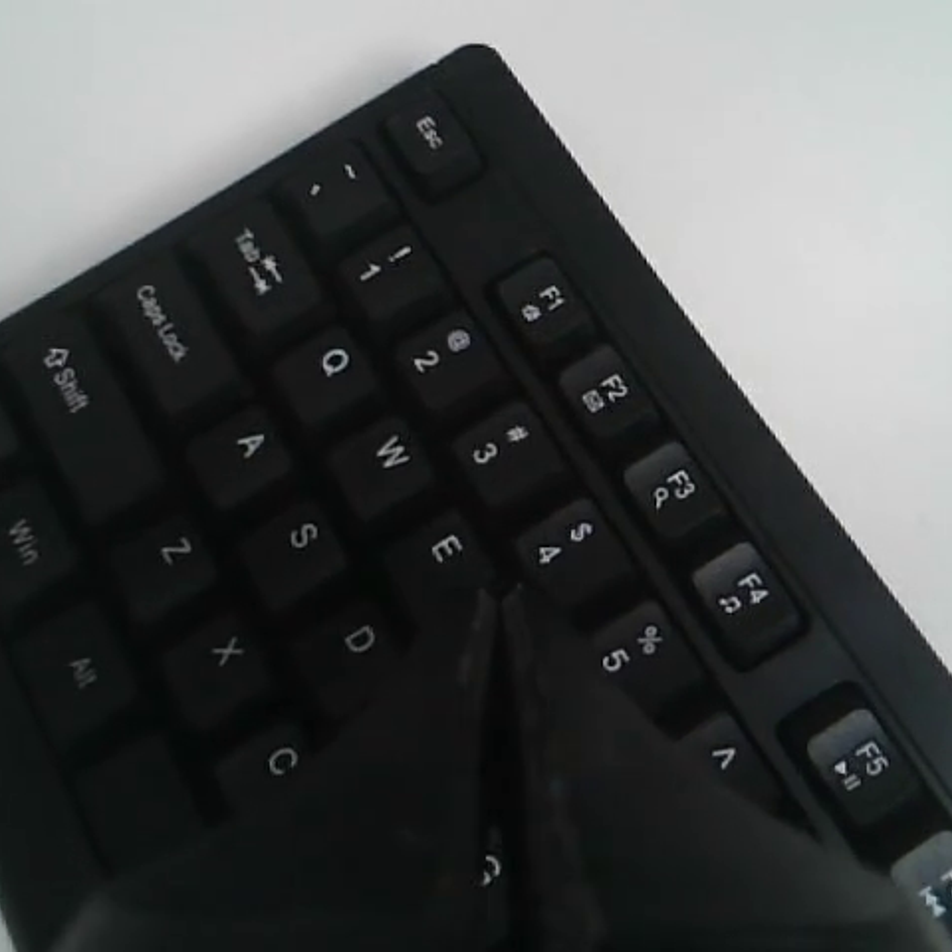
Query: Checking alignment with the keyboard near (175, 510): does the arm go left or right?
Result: left
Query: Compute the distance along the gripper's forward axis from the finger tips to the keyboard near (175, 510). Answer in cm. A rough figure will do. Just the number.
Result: 4
